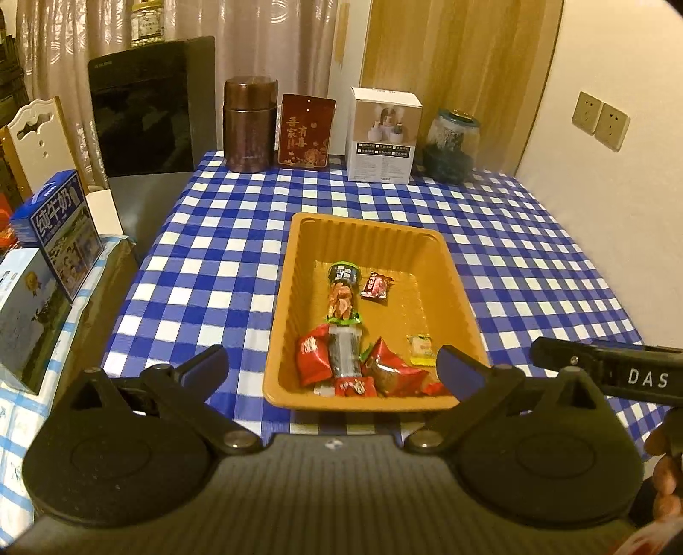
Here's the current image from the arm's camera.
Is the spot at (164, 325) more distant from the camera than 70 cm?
no
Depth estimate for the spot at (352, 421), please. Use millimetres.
about 290 mm
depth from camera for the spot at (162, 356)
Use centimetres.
about 31.2 cm
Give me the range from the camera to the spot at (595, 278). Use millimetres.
about 503 mm
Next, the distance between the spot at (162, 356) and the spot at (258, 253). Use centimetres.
about 20.7 cm
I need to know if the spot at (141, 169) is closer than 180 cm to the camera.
yes
